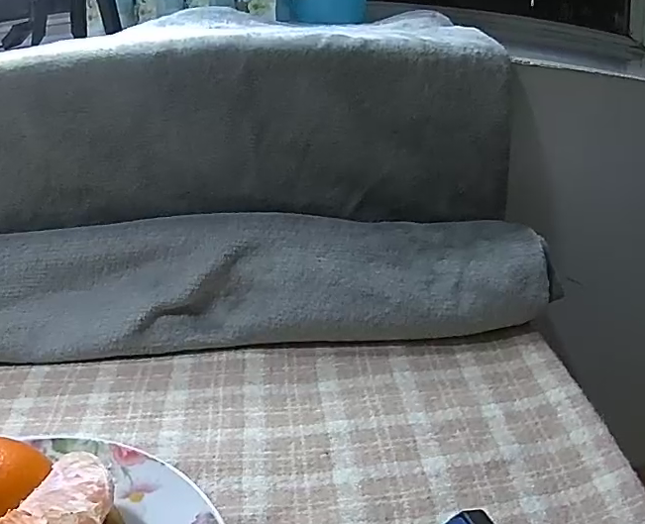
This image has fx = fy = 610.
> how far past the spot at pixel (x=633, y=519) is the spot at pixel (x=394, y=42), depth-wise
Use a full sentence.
Subtracting the depth of the spot at pixel (x=633, y=519) from that of the spot at pixel (x=394, y=42) gives 12.9 centimetres.
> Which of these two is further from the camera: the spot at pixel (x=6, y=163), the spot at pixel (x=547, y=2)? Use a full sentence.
From the camera's viewpoint, the farther of the spot at pixel (x=6, y=163) and the spot at pixel (x=547, y=2) is the spot at pixel (x=547, y=2).
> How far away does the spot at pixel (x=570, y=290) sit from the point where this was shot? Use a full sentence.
From where the picture was taken, the spot at pixel (x=570, y=290) is about 50.1 centimetres away.
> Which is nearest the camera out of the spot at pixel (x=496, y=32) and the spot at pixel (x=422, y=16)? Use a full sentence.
In the depth comparison of the spot at pixel (x=496, y=32) and the spot at pixel (x=422, y=16), the closer one is the spot at pixel (x=422, y=16).
